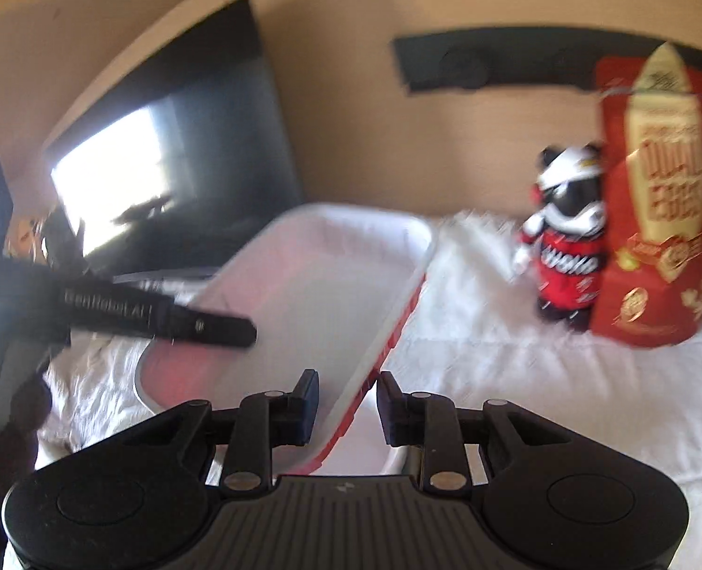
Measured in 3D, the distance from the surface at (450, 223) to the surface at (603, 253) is 24cm.
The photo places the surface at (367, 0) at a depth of 36cm.
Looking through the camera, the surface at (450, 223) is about 51cm away.
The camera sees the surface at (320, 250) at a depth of 21cm.
